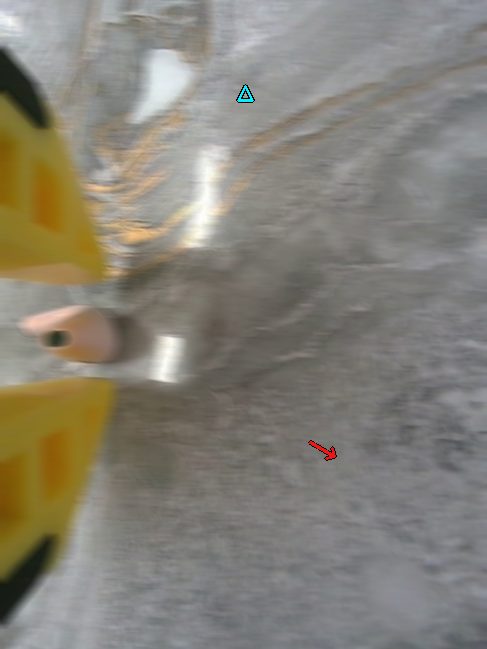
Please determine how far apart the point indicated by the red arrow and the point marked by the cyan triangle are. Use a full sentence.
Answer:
Taking depth into account, the point indicated by the red arrow and the point marked by the cyan triangle are 85 millimeters apart.
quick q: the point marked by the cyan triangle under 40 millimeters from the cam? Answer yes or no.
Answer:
No.
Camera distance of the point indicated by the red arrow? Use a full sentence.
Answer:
Along the camera's viewing axis, the point indicated by the red arrow is 76 millimeters out.
